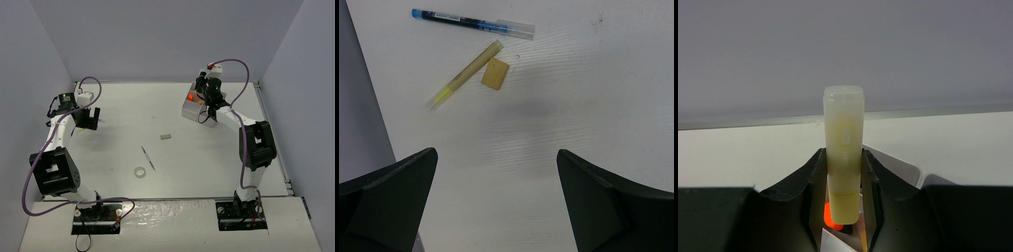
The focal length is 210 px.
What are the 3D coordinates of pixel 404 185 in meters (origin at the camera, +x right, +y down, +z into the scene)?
(-0.051, 0.029, 0.103)

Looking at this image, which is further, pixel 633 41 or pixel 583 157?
pixel 583 157

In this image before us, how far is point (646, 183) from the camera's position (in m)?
0.257

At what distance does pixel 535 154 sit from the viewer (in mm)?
264

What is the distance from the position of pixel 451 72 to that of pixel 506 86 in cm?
7.0

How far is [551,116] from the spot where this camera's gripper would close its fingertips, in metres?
0.123

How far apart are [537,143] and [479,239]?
175 millimetres

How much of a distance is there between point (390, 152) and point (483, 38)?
0.695ft

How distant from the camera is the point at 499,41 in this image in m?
0.232

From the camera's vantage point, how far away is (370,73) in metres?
0.263

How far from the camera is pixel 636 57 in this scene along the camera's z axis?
0.223 meters

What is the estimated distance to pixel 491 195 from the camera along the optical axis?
0.943 ft

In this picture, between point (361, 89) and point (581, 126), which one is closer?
point (581, 126)

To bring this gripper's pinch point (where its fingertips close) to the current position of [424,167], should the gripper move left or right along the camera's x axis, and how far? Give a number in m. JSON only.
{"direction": "left", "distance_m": 0.045}

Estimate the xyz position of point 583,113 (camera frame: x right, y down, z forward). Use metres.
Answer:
(0.095, -0.019, 0.245)

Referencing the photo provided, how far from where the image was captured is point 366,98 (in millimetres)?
288

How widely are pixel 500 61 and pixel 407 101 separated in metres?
0.134

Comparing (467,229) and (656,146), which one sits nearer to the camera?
(656,146)

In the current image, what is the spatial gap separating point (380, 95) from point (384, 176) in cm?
22.0

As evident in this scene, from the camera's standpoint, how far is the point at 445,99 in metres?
0.257

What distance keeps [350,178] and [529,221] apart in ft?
0.804

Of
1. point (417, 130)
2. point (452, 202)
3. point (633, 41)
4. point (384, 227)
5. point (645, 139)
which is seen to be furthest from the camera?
point (452, 202)

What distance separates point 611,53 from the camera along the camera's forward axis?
0.738 ft

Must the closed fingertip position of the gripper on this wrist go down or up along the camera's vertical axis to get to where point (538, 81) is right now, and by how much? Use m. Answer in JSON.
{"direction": "up", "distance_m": 0.073}

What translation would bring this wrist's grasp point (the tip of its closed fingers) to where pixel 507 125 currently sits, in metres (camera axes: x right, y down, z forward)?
(0.009, -0.022, 0.110)

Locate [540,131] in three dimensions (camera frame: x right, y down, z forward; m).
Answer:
(0.045, 0.003, 0.256)

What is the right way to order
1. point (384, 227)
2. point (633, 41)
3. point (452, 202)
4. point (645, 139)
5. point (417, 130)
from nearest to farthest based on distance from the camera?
point (384, 227)
point (633, 41)
point (645, 139)
point (417, 130)
point (452, 202)
